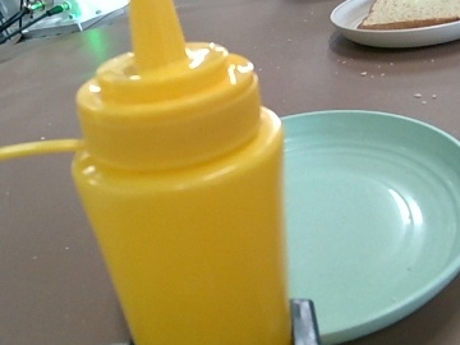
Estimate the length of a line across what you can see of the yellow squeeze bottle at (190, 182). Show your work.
True span ≈ 3.6 cm
Endpoints: (77, 188), (282, 178)
Span in the image = sqrt((282 - 77)^2 + (188 - 178)^2) = 205 px
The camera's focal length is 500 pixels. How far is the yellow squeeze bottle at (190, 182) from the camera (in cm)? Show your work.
Depth = focal length * true span / span in the image = 500 * 3.6 / 205 = 8.8 cm
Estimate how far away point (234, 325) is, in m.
0.098
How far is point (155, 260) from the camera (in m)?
0.087
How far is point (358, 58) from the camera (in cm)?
51.3
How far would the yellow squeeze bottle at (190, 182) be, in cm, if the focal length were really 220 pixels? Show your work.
Depth = focal length * true span / span in the image = 220 * 3.6 / 205 = 3.9 cm
